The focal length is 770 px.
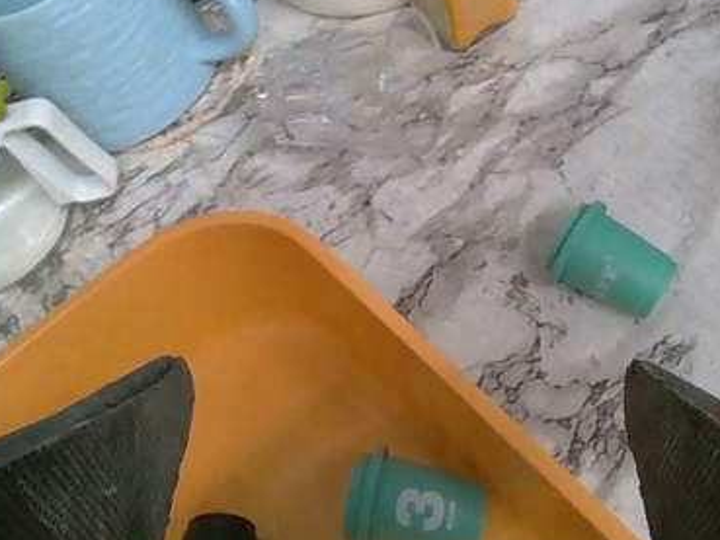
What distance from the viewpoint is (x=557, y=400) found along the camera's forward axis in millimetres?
278

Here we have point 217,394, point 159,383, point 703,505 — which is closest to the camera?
point 703,505

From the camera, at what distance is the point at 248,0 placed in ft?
1.210

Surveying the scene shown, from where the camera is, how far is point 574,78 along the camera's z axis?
1.179ft

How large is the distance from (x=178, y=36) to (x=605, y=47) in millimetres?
210

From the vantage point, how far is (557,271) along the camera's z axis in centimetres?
28.1

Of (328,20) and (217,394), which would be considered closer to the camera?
(217,394)

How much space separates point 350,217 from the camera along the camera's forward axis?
1.149 ft

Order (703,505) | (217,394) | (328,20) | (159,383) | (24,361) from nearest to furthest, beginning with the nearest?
(703,505) < (159,383) < (24,361) < (217,394) < (328,20)

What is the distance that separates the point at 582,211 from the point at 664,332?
0.182 ft

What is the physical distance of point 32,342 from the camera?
0.896ft

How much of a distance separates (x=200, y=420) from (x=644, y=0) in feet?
0.959

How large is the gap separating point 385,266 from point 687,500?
0.743ft

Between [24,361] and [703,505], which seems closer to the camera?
[703,505]

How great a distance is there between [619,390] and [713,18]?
0.659 feet

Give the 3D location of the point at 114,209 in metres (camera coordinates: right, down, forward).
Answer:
(-0.122, -0.030, 0.392)

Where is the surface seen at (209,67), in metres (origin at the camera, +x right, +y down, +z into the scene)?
(-0.078, -0.105, 0.405)

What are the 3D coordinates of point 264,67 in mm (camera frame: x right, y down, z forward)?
(-43, -92, 353)

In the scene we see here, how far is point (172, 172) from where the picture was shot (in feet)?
1.298

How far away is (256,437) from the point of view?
29.6 cm

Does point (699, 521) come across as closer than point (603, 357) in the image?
Yes

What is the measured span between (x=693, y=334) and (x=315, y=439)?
14.7 centimetres

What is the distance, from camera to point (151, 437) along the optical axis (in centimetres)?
13.1
